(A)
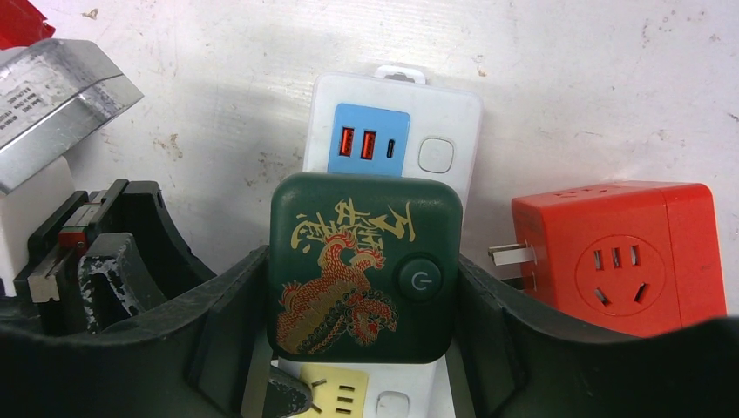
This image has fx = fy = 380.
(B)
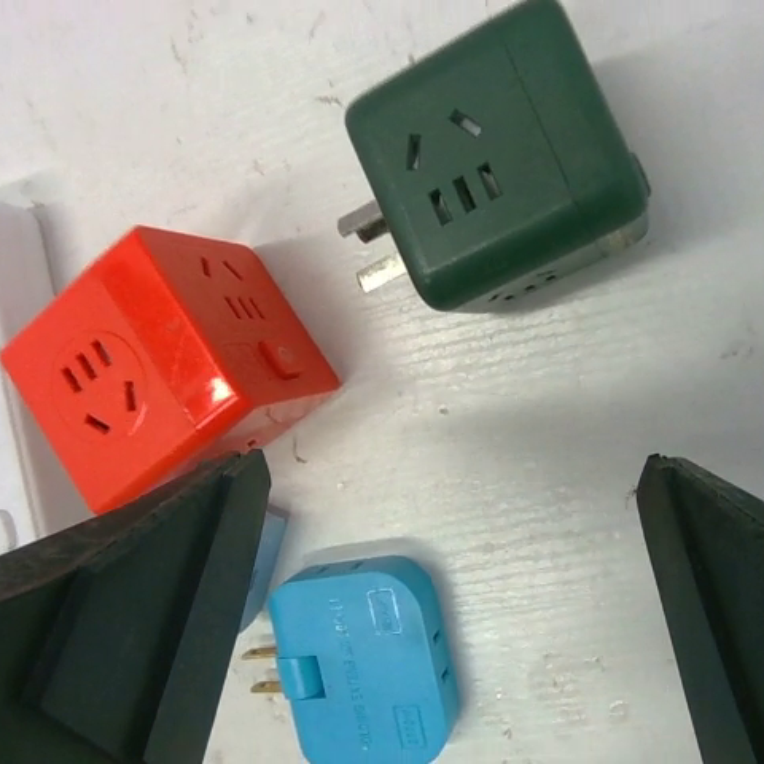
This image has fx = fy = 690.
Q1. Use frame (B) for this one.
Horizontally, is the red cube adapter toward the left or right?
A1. left

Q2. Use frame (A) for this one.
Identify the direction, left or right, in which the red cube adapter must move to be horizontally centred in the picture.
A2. left

